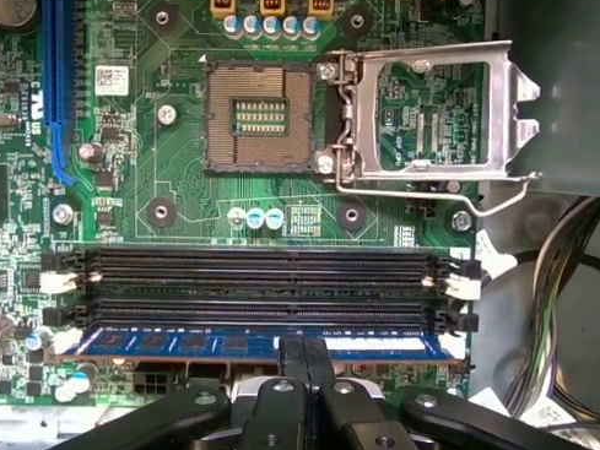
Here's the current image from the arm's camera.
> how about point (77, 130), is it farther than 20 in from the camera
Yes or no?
No.
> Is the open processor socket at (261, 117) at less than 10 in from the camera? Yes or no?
Yes.
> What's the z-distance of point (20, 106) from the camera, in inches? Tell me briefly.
Around 7.1 in.
